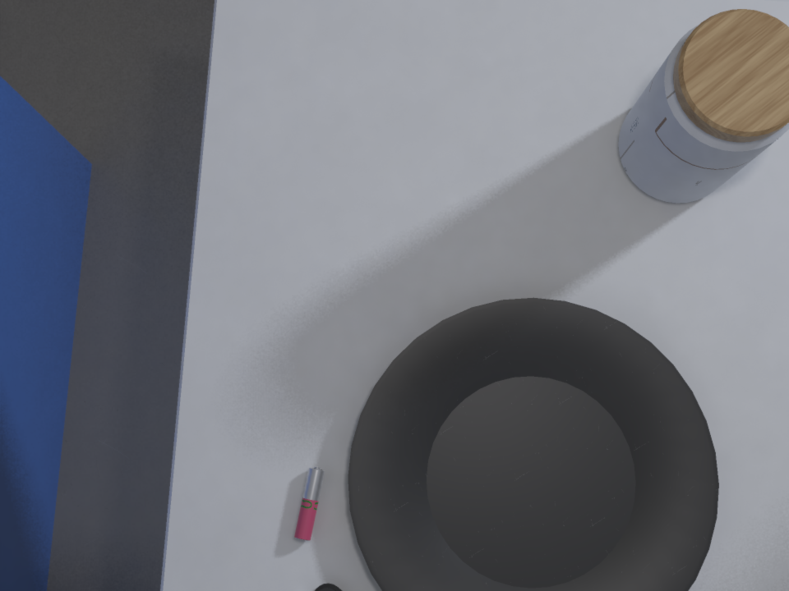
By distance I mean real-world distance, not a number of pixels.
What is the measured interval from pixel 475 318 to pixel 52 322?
2.320 ft

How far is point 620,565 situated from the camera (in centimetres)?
68.9

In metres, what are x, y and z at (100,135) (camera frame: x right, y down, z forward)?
(-0.364, -0.199, 1.379)

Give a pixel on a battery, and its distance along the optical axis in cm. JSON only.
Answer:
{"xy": [309, 503], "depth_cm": 69.0}

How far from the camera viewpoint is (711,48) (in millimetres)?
587

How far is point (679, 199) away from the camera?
712mm

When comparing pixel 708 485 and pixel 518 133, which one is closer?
pixel 708 485

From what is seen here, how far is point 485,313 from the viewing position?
70.2 cm

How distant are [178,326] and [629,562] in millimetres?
783

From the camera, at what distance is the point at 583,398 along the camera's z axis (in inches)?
27.81

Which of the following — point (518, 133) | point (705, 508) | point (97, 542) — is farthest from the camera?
point (97, 542)

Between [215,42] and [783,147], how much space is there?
1.257ft

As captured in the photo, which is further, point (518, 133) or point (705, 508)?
point (518, 133)

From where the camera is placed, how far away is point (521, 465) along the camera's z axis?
70.0 centimetres

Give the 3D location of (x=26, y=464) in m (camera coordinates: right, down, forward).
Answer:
(-0.397, 0.182, 1.201)

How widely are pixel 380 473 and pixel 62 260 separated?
2.346 feet

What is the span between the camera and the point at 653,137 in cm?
64.7

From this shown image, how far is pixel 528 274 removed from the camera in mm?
722
